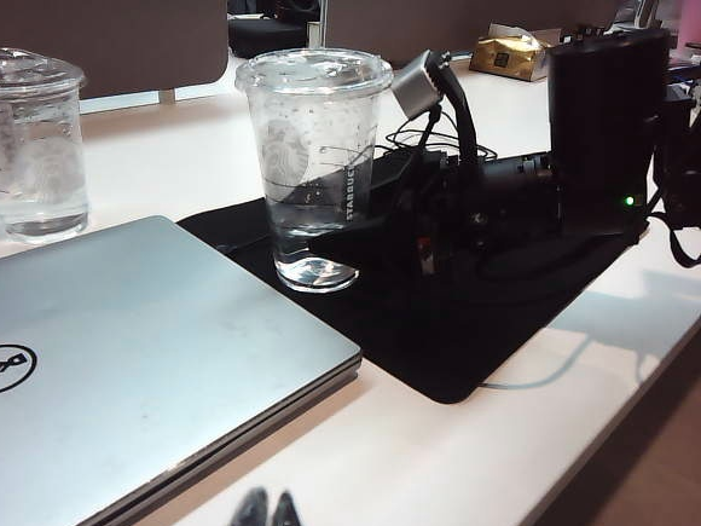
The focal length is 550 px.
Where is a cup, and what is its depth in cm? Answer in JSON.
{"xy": [312, 97], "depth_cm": 30.9}
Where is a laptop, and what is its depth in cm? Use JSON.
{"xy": [111, 362], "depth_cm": 29.6}
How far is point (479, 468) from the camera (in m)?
0.279
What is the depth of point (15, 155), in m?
0.396
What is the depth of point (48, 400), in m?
0.270
